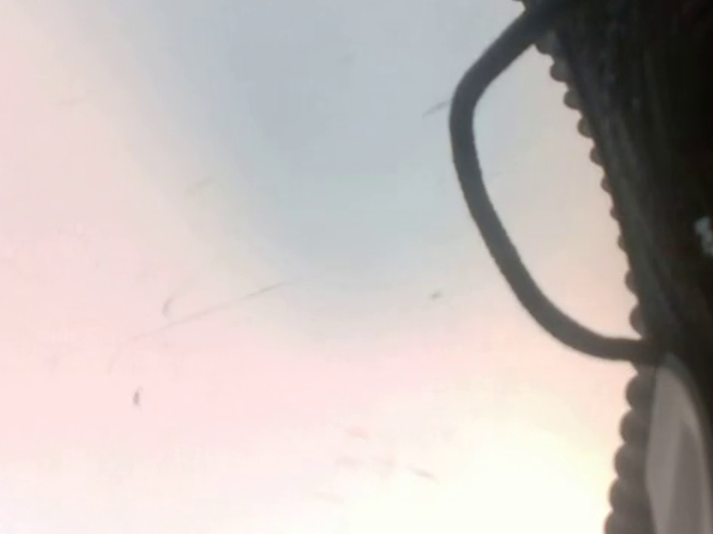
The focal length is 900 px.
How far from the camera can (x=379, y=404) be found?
10.39 inches

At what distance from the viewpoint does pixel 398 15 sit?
0.251 meters

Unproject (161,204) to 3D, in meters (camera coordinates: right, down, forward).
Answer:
(-0.054, -0.017, 0.250)

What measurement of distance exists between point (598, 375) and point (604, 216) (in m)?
0.048

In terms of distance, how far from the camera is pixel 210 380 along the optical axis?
25.7 centimetres

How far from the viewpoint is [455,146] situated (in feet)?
0.845

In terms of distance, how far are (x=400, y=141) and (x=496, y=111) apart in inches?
1.15

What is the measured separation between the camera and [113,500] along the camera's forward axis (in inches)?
10.15

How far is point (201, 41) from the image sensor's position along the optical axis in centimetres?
24.6

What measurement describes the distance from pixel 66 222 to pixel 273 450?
86 millimetres

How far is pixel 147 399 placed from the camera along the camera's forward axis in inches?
10.07

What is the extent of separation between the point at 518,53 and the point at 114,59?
112 millimetres

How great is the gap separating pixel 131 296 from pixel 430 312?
0.084 metres

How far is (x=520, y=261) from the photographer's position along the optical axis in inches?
10.40

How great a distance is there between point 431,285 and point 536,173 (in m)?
0.045

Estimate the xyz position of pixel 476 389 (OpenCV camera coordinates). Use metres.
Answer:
(0.036, 0.036, 0.267)

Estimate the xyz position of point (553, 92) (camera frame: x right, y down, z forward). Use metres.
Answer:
(0.057, -0.051, 0.259)

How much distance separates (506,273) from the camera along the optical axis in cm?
26.4
